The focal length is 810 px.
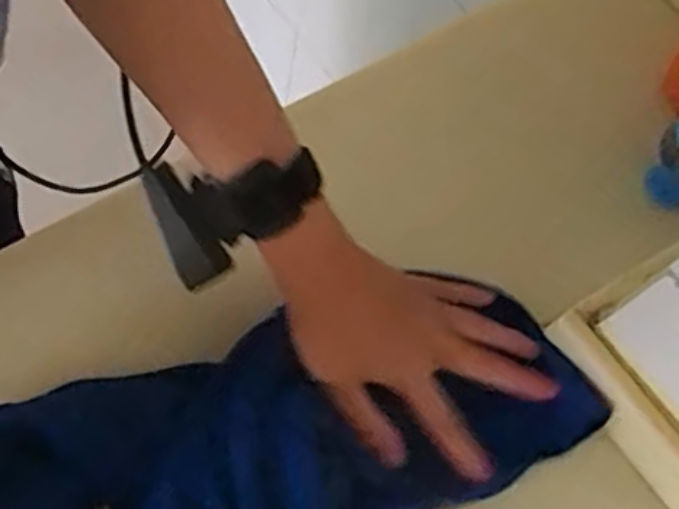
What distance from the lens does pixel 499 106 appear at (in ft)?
2.450

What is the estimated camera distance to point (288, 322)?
0.436 meters

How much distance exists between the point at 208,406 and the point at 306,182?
0.130 metres

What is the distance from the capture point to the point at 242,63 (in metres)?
0.389

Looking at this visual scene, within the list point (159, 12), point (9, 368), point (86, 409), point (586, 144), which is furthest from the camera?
point (586, 144)

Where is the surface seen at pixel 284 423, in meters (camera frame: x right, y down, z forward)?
(-0.030, 0.089, 0.427)

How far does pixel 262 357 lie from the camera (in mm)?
435

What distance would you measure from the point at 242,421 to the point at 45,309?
0.472 feet

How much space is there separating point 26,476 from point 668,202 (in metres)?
0.423

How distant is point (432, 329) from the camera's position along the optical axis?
0.461 metres

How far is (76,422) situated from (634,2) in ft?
1.715

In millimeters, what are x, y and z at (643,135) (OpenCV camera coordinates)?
(238, -95, 685)

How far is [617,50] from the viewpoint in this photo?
680 mm

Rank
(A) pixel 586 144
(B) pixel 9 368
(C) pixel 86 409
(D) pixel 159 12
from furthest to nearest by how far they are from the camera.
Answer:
(A) pixel 586 144, (B) pixel 9 368, (C) pixel 86 409, (D) pixel 159 12

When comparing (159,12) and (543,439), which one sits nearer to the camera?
(159,12)

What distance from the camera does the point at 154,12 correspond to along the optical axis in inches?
14.55

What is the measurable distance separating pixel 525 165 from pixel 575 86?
0.254 ft

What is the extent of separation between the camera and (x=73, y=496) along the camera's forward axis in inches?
15.81

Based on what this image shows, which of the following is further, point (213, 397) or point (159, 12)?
point (213, 397)

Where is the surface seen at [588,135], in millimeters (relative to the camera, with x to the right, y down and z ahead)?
(204, -99, 712)

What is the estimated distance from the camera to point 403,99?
2.583ft

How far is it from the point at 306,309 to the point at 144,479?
0.121 meters

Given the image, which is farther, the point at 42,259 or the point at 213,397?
the point at 42,259
